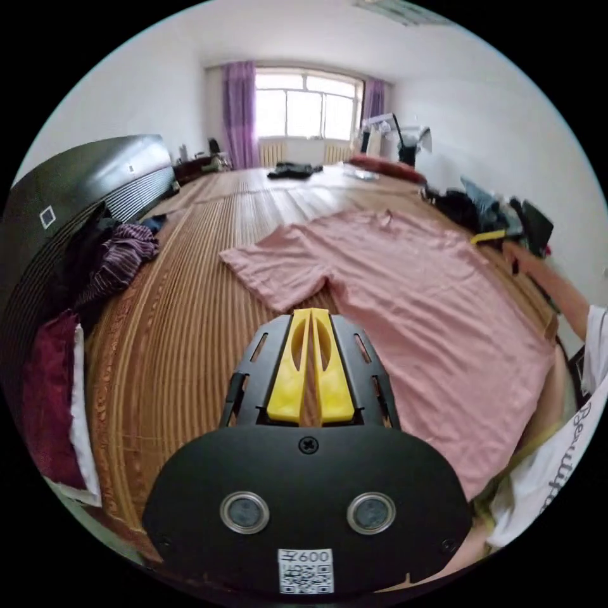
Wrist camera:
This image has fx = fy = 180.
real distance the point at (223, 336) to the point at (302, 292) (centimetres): 19.7
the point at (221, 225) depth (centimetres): 67.0
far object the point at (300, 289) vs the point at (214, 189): point at (214, 189)
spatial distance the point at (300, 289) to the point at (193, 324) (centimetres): 26.2
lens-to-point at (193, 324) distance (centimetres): 35.7
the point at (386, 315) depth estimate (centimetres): 37.8
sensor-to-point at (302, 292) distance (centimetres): 40.8
